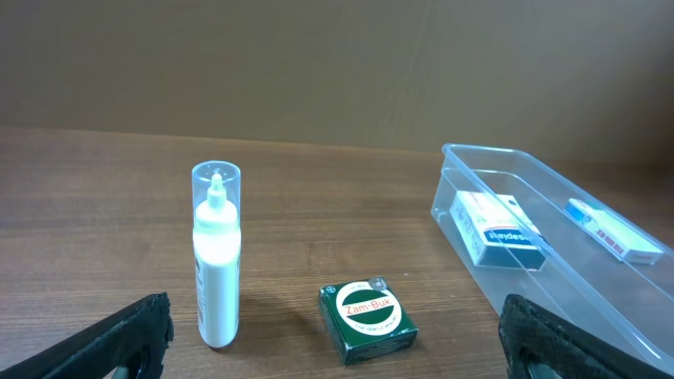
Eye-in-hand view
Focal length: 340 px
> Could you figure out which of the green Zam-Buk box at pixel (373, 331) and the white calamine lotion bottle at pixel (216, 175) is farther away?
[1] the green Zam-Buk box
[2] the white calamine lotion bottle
1
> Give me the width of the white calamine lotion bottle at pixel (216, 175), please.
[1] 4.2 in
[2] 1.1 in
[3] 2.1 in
2
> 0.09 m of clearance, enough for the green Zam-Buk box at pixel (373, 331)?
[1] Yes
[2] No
1
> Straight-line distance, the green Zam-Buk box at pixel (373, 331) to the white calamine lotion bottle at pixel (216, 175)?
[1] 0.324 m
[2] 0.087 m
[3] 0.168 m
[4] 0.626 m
3
